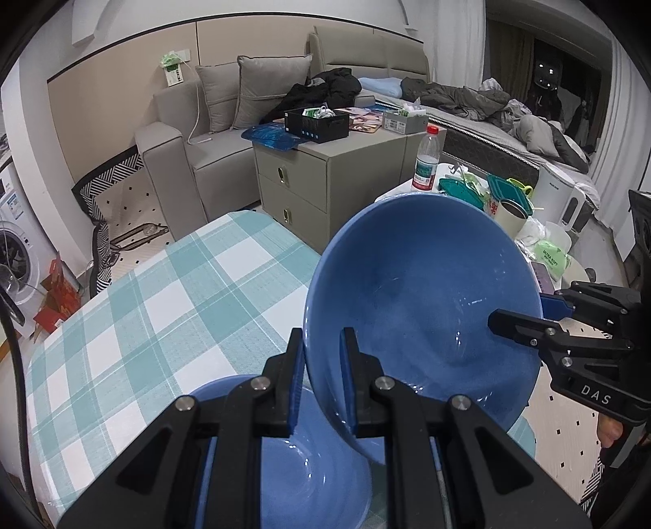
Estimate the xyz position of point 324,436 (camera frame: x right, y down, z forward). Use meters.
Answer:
(0.001, 0.150, 0.192)

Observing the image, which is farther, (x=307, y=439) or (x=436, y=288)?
(x=307, y=439)

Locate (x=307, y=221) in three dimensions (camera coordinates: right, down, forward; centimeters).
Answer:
(-5.1, -16.1, 80.1)

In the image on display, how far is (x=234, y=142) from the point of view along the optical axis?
1046mm

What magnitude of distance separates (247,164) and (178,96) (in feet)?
2.452

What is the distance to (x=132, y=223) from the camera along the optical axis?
121.4 centimetres

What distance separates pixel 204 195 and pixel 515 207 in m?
1.130

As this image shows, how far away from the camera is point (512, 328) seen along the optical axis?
126 millimetres

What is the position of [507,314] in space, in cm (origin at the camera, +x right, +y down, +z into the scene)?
(12.2, 2.9, 13.1)

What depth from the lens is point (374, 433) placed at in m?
0.065

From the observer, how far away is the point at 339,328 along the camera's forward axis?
0.141 meters

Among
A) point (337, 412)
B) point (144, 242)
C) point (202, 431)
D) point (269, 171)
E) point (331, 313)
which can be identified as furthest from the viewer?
point (144, 242)

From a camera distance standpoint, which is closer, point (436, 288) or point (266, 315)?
point (436, 288)

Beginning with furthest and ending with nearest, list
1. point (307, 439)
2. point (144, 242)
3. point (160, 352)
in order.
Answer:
point (144, 242) > point (160, 352) > point (307, 439)

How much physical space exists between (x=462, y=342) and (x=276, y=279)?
0.268m

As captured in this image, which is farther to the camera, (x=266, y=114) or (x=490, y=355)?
(x=266, y=114)

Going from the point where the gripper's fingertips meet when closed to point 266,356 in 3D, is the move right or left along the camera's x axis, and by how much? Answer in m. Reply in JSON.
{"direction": "left", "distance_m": 0.069}

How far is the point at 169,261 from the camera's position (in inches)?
15.38

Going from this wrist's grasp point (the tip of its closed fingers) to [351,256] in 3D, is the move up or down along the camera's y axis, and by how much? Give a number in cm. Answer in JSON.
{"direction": "up", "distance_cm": 4.4}

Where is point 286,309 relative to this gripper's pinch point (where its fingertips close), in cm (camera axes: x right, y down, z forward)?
(-4.9, 1.6, 19.9)

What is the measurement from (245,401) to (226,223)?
0.446 m

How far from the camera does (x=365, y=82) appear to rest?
152.6cm

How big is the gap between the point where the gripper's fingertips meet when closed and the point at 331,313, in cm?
1.3

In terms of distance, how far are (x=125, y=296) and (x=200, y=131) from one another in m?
1.299

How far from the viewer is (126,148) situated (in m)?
1.058

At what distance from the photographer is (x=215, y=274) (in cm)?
37.1

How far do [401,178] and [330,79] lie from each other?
90.8cm
